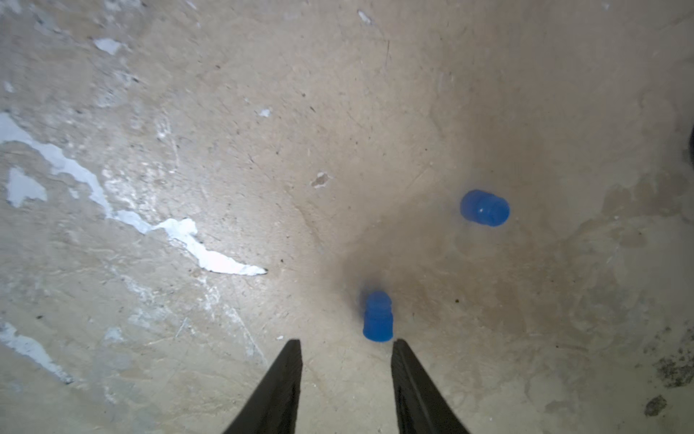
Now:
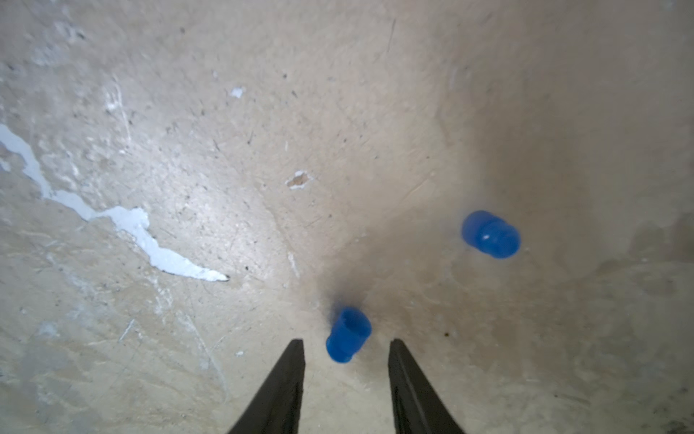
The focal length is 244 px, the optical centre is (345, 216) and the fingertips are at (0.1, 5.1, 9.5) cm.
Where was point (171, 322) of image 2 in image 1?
[219, 315]
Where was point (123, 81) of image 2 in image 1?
[171, 113]
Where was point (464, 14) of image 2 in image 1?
[444, 30]
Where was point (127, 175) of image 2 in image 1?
[176, 191]
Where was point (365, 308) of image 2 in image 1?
[385, 285]
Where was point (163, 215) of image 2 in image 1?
[208, 222]
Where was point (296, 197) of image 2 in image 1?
[320, 194]
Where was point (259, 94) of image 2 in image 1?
[283, 112]
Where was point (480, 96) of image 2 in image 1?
[464, 95]
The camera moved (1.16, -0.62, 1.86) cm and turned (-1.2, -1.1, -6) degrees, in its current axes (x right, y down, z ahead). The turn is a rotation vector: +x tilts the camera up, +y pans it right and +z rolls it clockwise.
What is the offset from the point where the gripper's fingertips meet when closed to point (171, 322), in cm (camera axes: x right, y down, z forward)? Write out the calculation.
In image 1: (219, 315)
Lens distortion: small
Corrected for the turn = (219, 315) rotated by (1.2, 1.1, 6) degrees = (217, 295)
Shift in x = 217 - 171 = 46 px
Pixels from centre = 217 - 345 = -128 px
Depth = (focal length · move right - pixels from centre · move ahead) / shift = (244 · 1.16 - (-128) · 1.86) / 46 = (283.04 - (-238.08)) / 46 = 521.12 / 46 = 11.3 cm
Right of the camera ≈ -8.1 cm
Down from the camera ≈ 4.6 cm
From the fingertips = (right, down, depth) - fingertips = (-8.1, 4.6, 11.3) - (0.1, 5.1, 9.5) = (-8.2, -0.5, 1.8) cm
Between the fingers? no
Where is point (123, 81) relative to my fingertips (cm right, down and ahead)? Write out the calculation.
In image 1: (171, 113)
Lens distortion: small
Corrected for the turn = (171, 113) rotated by (1.2, 1.1, 6) degrees = (188, 91)
Shift in x = 188 - 123 = 65 px
Pixels from centre = 188 - 345 = -157 px
Depth = (focal length · move right - pixels from centre · move ahead) / shift = (244 · 1.16 - (-157) · 1.86) / 65 = (283.04 - (-292.02)) / 65 = 575.06 / 65 = 8.8 cm
Right of the camera ≈ -8.1 cm
Down from the camera ≈ -4.6 cm
From the fingertips = (right, down, depth) - fingertips = (-8.1, -4.6, 8.8) - (0.1, 5.1, 9.5) = (-8.2, -9.7, -0.7) cm
Between the fingers? no
